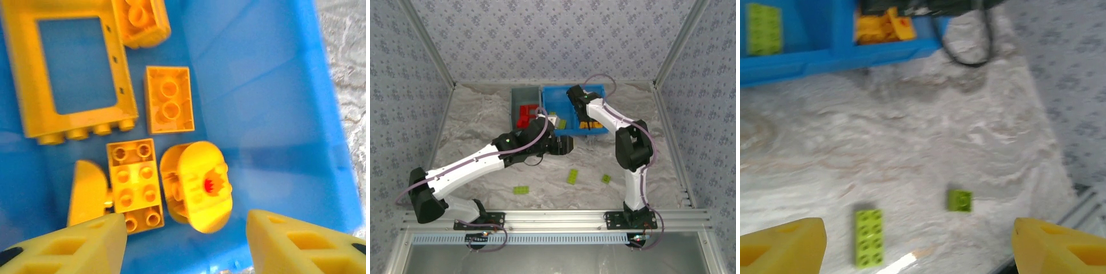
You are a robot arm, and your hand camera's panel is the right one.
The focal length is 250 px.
depth to the long green brick located at (868, 236) = 292 mm
camera depth of the small green brick located at (960, 200) = 368 mm
the long green brick located at (868, 236) real-world length = 64 mm
estimated width of the long green brick located at (868, 236) = 34 mm
true width of the small green brick located at (960, 200) = 35 mm
